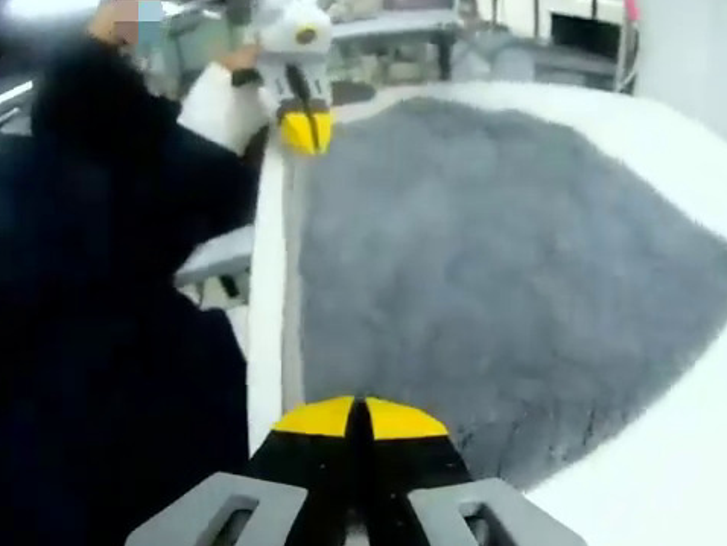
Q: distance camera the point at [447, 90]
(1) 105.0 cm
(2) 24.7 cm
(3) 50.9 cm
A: (3)
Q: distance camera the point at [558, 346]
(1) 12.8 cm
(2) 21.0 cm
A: (1)
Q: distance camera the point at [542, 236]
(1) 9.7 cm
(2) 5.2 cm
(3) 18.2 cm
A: (3)
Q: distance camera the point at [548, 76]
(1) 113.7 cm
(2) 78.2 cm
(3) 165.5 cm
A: (3)
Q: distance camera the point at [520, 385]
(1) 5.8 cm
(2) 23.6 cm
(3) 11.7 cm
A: (3)
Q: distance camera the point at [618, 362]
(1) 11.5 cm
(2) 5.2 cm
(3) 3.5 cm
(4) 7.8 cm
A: (1)
